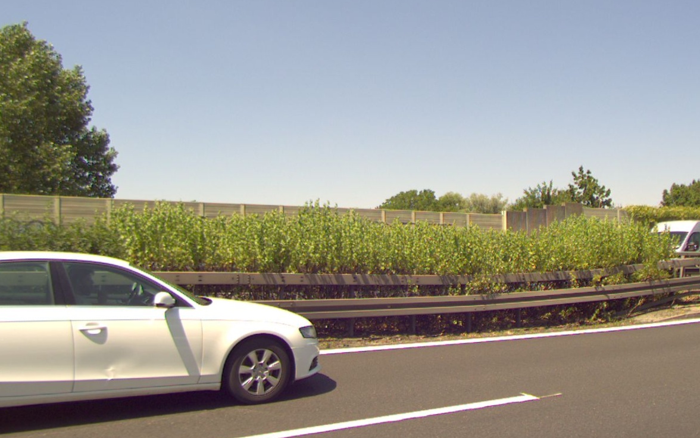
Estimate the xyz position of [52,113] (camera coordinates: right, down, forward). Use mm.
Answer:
(-16324, -5541, 33966)

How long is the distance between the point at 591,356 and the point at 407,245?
160 inches

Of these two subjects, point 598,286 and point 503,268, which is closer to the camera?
point 503,268

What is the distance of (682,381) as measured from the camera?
21.2 feet

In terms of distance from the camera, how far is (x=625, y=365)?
7357mm

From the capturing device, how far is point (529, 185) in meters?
43.4

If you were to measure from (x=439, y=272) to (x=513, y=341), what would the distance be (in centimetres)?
224

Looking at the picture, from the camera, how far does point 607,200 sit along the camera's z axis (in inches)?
2082

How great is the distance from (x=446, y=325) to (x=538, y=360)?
12.6 feet

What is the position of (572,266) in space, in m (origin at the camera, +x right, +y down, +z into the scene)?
(5.03, 1.03, 12.85)

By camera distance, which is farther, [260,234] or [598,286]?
[598,286]

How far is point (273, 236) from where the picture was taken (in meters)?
9.98

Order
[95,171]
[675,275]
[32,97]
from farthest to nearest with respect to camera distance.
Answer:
[95,171]
[32,97]
[675,275]

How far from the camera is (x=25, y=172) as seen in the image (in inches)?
1301

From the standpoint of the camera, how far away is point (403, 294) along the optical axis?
10.5 meters

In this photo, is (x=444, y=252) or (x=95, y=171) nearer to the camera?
(x=444, y=252)

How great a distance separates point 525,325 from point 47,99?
30.4 m

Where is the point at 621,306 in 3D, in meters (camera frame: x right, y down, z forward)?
(6.55, 2.01, 13.59)

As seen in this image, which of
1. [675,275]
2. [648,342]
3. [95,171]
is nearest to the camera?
[648,342]

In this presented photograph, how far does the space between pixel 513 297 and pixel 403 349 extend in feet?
13.3

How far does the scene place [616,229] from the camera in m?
14.3

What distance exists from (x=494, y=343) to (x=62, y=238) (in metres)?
6.64

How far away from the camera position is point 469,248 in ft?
38.3
